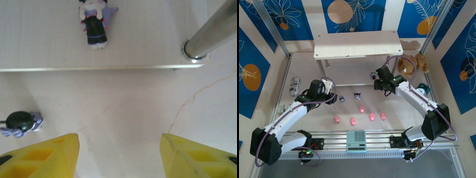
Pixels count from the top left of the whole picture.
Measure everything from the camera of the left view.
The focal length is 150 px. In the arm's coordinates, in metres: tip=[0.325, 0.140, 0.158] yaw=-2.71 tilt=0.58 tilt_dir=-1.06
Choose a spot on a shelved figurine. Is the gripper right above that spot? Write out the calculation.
Shelved figurine: pixel (94, 24)
Where the gripper would land: (124, 119)
Error right in the image ~ -0.032 m
Error up in the image ~ 0.113 m
Image right, in the arm's axes = (cos(yaw), sin(yaw)) = (cos(-2.71), sin(-2.71)) = (-0.908, -0.418)
Image up, in the arm's axes = (-sin(yaw), cos(yaw)) = (0.418, -0.908)
Move = error right * image right + error up * image up = -0.032 * (-0.908, -0.418) + 0.113 * (0.418, -0.908) = (0.076, -0.089) m
New position = tip + move = (0.325, 0.140) + (0.076, -0.089) = (0.401, 0.051) m
Length of the move = sqrt(0.076**2 + (-0.089)**2) = 0.117 m
Lined up (within 0.02 m)? 0.117 >= 0.02, so no
